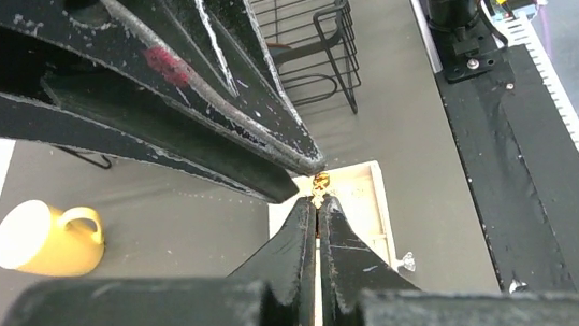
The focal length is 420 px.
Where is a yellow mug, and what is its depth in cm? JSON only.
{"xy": [47, 237], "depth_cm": 47.6}
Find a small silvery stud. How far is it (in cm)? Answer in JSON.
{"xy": [406, 264], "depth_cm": 43.2}
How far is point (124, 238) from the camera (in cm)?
56.8
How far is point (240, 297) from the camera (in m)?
0.034
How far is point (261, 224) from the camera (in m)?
0.515
